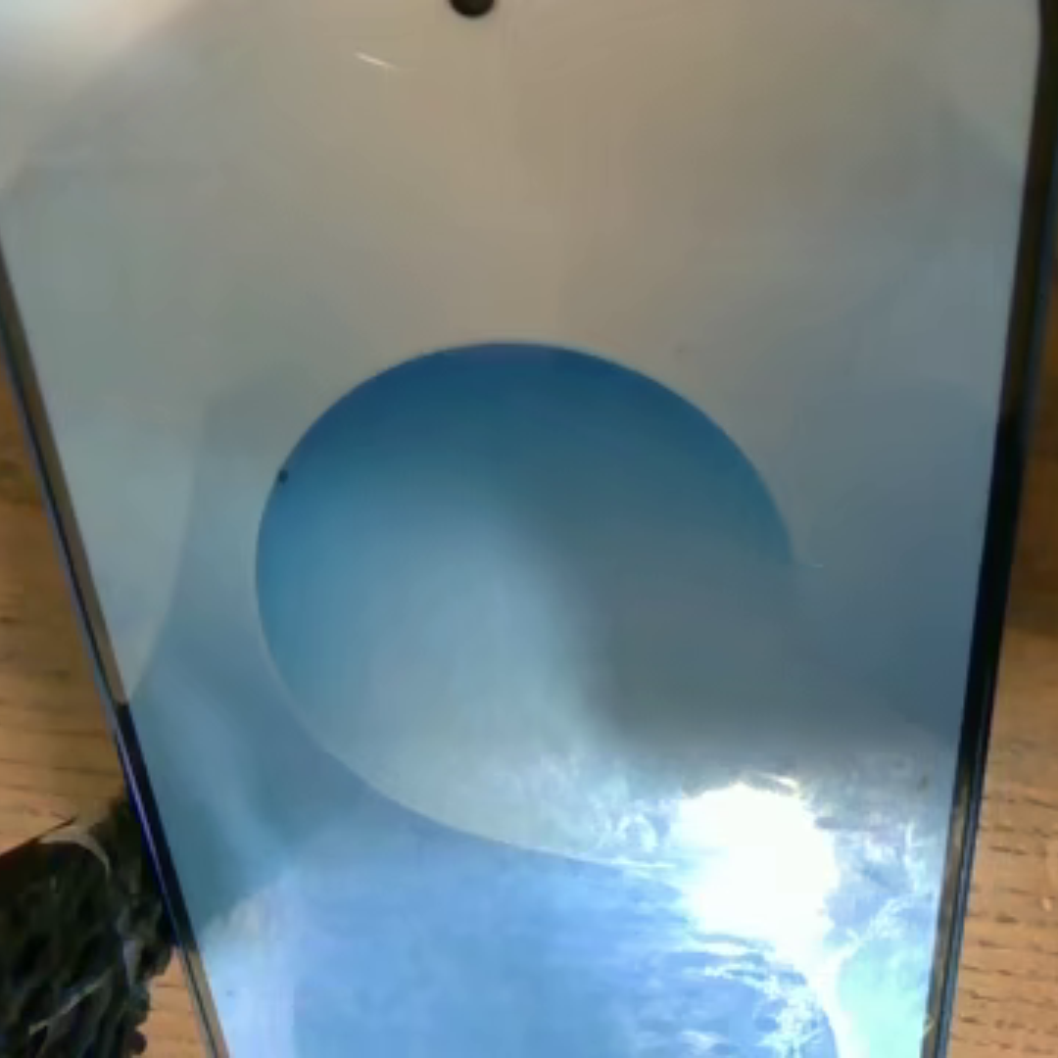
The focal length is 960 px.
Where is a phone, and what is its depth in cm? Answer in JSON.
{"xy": [512, 295], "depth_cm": 6.8}
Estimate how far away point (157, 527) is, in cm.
7.6
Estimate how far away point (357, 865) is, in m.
0.089
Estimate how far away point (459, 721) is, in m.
0.082
